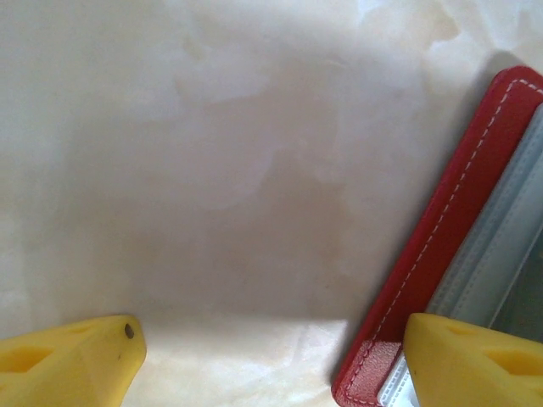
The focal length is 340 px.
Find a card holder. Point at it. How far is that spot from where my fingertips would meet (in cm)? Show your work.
Where the fingertips would meet: pixel (268, 328), depth ≈ 9.4 cm
Card holder: pixel (462, 203), depth ≈ 8.7 cm
Forward = object depth - fingertip depth = 8.7 - 9.4 = -0.7 cm
Right of the fingertips ≈ 5.1 cm
Down from the fingertips ≈ -3.5 cm
Straight-line distance = √(forward² + right² + down²) = √((-0.7)² + 5.1² + (-3.5)²) = 6.2 cm
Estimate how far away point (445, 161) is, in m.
0.089
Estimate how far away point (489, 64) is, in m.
0.083
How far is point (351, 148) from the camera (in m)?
0.085
